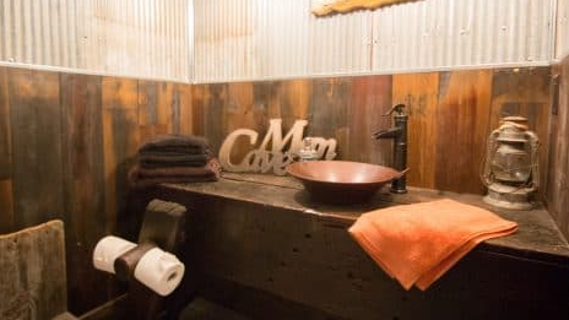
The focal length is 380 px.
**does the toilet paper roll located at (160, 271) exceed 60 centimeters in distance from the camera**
yes

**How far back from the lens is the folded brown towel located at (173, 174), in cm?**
123.5 centimeters

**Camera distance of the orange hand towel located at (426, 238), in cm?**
77.8 centimeters

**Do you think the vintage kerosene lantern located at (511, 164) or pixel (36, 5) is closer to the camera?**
the vintage kerosene lantern located at (511, 164)

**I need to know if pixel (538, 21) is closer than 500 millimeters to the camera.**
no

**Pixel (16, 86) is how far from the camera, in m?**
1.057 meters

